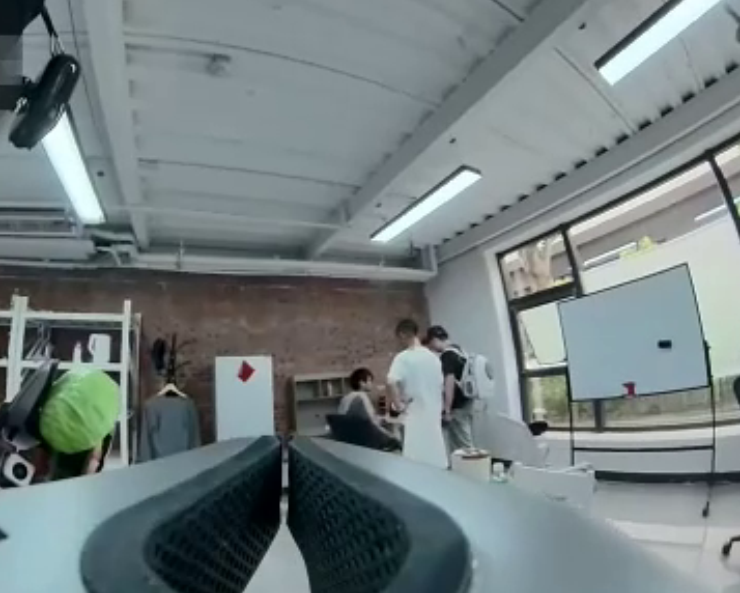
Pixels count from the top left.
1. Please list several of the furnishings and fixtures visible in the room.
Whiteboard, shelves, ceiling lights, windows, chair
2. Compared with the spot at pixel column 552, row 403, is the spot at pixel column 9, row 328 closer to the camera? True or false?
true
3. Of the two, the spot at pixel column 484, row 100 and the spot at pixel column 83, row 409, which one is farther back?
the spot at pixel column 484, row 100
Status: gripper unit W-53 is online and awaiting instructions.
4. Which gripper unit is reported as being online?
The gripper unit reported as online is W-53.
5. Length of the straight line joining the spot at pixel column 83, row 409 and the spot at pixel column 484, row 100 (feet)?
around 6.8 feet
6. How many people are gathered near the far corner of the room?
Three people
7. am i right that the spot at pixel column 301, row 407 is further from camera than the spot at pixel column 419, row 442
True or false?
true
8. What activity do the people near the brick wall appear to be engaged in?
Gathering, possibly for a discussion
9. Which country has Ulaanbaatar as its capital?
Mongolia
